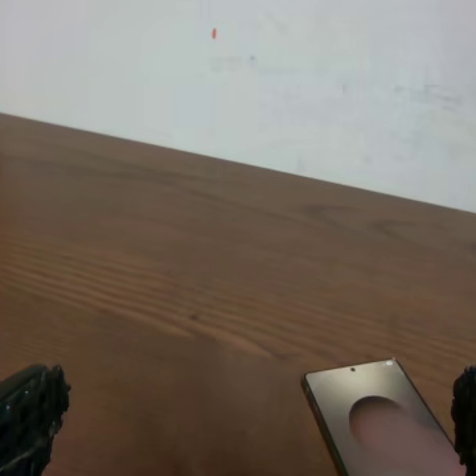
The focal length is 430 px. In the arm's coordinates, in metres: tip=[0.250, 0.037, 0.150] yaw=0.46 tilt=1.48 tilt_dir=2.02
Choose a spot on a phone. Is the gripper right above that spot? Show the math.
Phone: at (385, 438)
Spot straight below the gripper: below the image
Gap right in the image ≈ 0.101 m
Gap up in the image ≈ 0.100 m
Image right, in the arm's axes = (cos(yaw), sin(yaw)) = (cos(0.46), sin(0.46)) = (0.896, 0.444)
Image up, in the arm's axes = (-sin(yaw), cos(yaw)) = (-0.444, 0.896)
Move = gap right * image right + gap up * image up = 0.101 * (0.896, 0.444) + 0.100 * (-0.444, 0.896) = (0.046, 0.134) m
Goal = tip + move = (0.250, 0.037) + (0.046, 0.134) = (0.296, 0.171) m
Length of the move = sqrt(0.046^2 + 0.134^2) = 0.142 m
Lined up (within 0.02 m)? 0.142 >= 0.02, so no
